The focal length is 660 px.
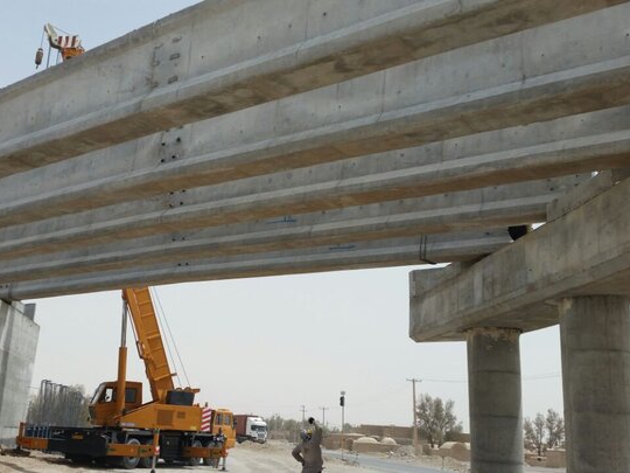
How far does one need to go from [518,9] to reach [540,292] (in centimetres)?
597

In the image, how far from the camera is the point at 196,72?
7.92 metres

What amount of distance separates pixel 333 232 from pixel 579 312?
4306mm

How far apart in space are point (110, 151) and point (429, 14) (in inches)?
243

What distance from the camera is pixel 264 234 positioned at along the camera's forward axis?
507 inches

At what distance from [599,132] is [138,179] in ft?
20.9

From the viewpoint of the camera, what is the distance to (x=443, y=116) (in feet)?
24.7

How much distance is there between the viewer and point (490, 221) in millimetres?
10971

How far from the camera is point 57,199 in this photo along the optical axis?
10945mm

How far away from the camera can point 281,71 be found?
714cm

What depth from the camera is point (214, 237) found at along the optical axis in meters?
13.5

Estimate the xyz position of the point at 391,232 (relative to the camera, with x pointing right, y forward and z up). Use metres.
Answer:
(1.35, 11.76, 0.06)

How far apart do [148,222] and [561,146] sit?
23.6 feet

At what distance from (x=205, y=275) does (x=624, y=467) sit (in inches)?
375

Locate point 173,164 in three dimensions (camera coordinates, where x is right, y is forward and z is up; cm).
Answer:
(-207, 955, 106)

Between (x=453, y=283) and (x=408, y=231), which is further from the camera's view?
(x=453, y=283)

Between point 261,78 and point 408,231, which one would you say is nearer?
point 261,78

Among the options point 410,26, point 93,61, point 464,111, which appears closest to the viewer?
point 410,26

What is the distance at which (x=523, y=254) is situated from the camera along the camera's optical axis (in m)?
11.5

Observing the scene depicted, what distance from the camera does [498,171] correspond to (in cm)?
899

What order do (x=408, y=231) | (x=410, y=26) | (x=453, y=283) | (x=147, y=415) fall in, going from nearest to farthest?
(x=410, y=26) → (x=408, y=231) → (x=453, y=283) → (x=147, y=415)

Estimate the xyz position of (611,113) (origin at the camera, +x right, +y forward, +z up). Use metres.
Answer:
(3.74, 8.50, 1.54)

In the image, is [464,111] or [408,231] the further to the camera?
[408,231]
